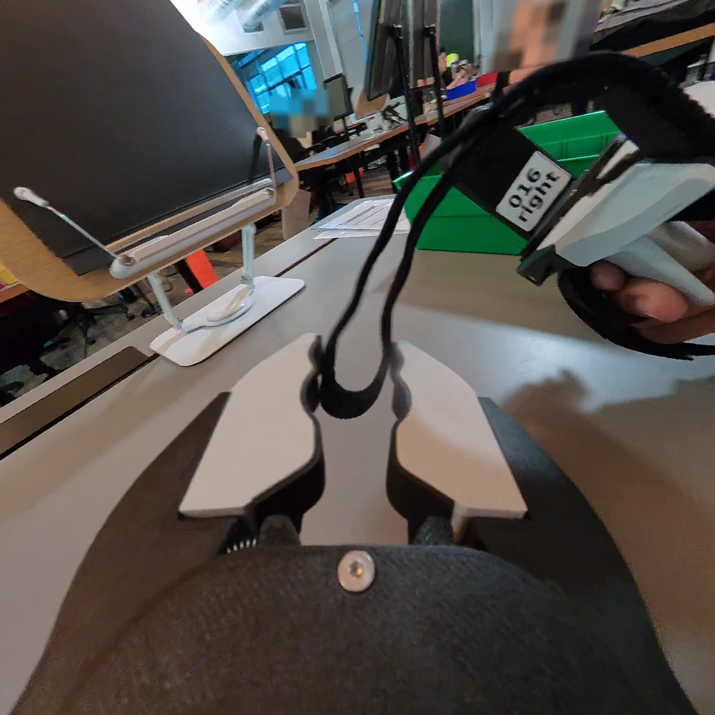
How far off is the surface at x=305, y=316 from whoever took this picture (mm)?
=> 421 millimetres
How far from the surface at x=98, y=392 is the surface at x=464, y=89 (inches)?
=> 186.8 inches
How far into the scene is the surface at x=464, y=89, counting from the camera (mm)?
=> 3599 millimetres
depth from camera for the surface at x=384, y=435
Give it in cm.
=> 23.3 centimetres
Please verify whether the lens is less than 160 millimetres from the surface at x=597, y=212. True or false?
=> true
